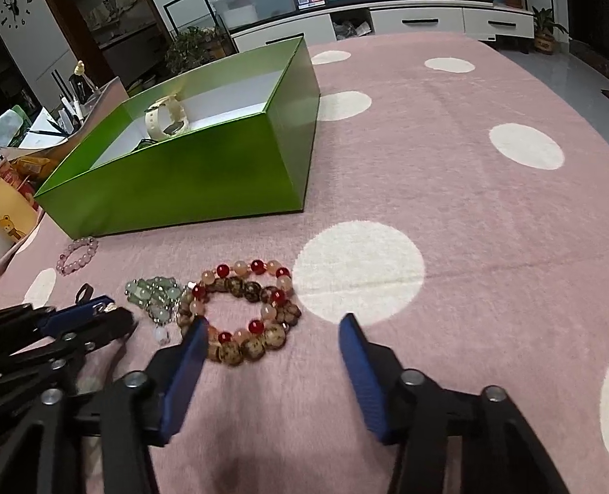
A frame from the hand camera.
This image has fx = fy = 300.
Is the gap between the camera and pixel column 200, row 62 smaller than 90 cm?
no
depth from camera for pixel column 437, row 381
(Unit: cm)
around 11.3 cm
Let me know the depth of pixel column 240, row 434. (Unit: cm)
around 11.7 cm
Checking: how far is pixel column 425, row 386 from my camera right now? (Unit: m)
around 0.074 m
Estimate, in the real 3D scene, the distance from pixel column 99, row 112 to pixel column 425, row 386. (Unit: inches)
around 24.5 in
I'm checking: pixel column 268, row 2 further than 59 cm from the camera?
yes
